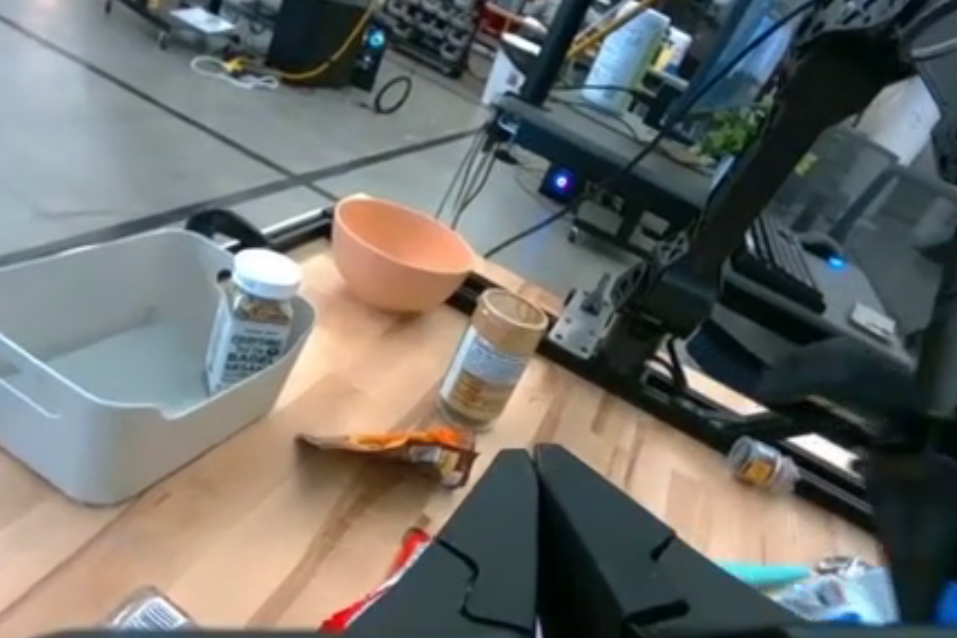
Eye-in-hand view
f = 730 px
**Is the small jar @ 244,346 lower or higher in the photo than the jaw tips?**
higher

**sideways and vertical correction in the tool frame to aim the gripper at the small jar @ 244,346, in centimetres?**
15.9 to the left, 11.0 down

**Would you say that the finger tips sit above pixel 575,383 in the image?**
no

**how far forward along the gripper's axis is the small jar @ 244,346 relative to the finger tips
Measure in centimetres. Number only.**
36.5

